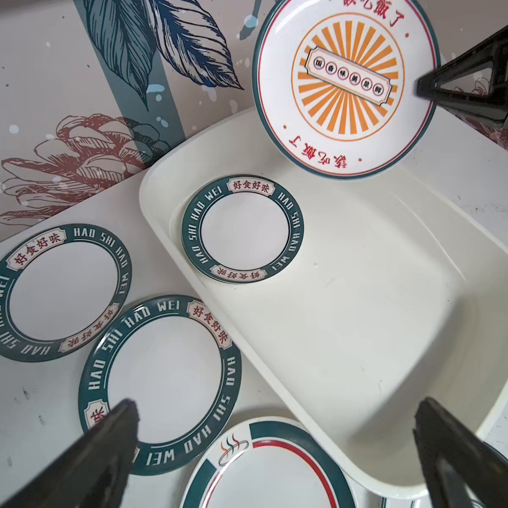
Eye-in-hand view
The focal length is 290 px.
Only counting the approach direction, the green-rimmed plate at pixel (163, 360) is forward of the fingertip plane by 8 inches.
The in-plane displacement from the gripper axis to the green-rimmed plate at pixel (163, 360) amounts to 5 inches to the left and 7 inches down.
